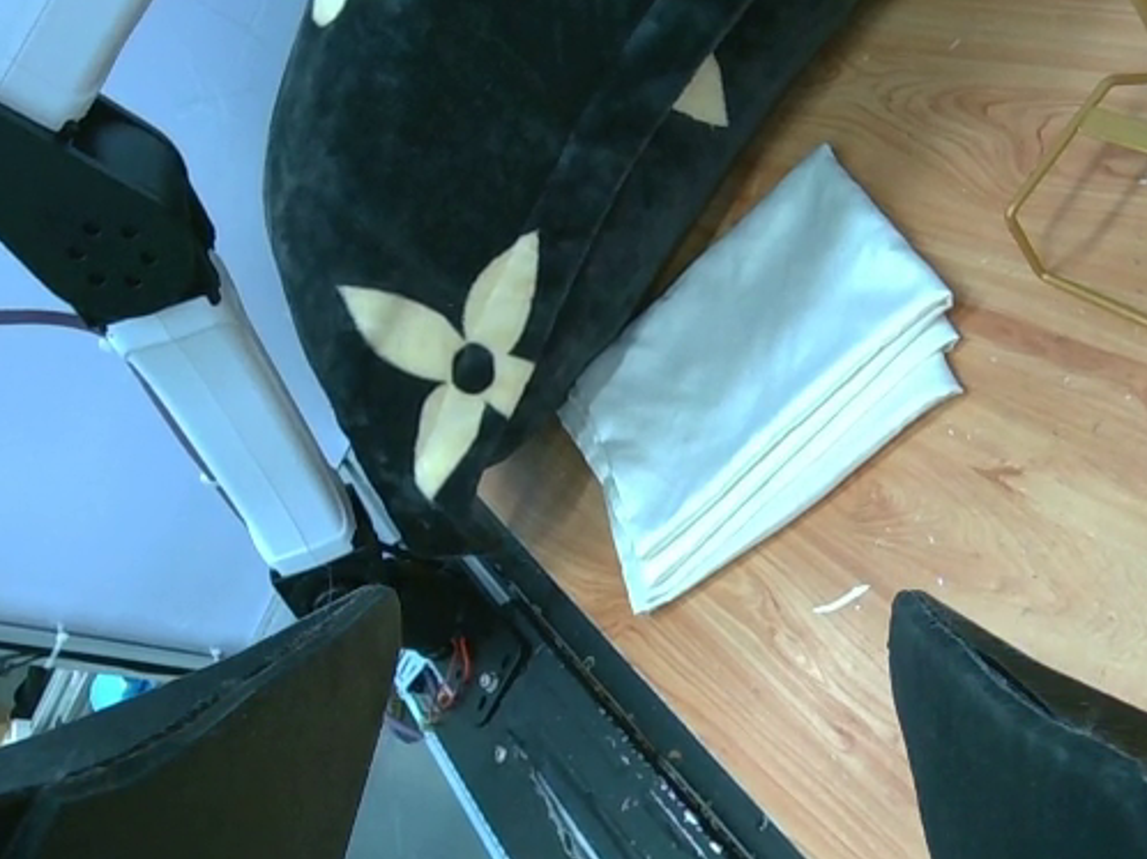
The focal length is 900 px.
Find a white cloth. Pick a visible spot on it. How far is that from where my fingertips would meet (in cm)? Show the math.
Where the fingertips would meet: pixel (640, 612), depth ≈ 14.9 cm
White cloth: pixel (791, 351), depth ≈ 50.6 cm
Ahead = object depth − fingertip depth = 50.6 − 14.9 = 35.7 cm
Right of the fingertips ≈ 6.9 cm
Down from the fingertips ≈ -10.0 cm
Straight-line distance = √(ahead² + right² + down²) = √(35.7² + 6.9² + (-10.0)²) = 37.7 cm
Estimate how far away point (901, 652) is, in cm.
14.3
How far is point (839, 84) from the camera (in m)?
0.566
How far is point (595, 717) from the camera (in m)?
0.550
